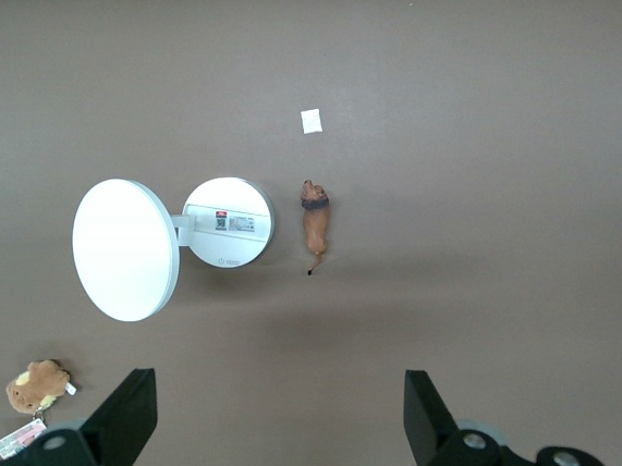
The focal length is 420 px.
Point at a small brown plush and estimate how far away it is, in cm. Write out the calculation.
Pixel: (33, 392)
Opposite edges: (24, 372), (52, 402)
Size in pixels = sqrt((52 - 24)^2 + (402 - 372)^2) = 41 px
Real size ≈ 5.8 cm
Distance = focal length * real size / size in pixels = 420 * 5.8 / 41 = 59.4 cm
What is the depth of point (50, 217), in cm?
59.1
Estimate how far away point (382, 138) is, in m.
0.554
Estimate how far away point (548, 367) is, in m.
0.571
